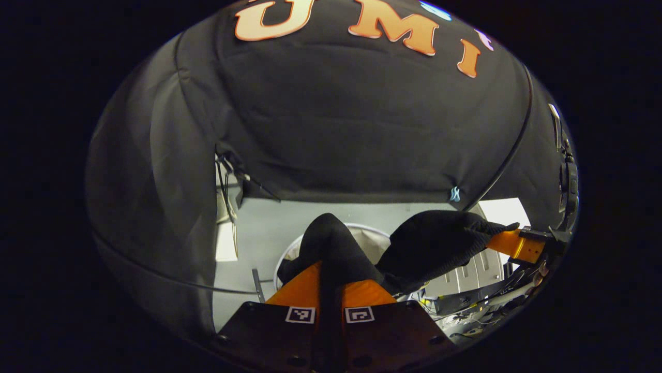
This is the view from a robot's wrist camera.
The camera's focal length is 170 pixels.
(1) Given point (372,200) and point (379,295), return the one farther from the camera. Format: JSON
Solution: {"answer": "point (372,200)"}
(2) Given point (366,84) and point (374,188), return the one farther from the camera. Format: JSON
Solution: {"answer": "point (374,188)"}
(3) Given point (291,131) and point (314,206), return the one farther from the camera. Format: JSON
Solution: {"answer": "point (314,206)"}
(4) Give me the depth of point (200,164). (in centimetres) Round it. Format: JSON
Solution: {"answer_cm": 56}
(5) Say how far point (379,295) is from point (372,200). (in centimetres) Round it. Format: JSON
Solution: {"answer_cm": 107}
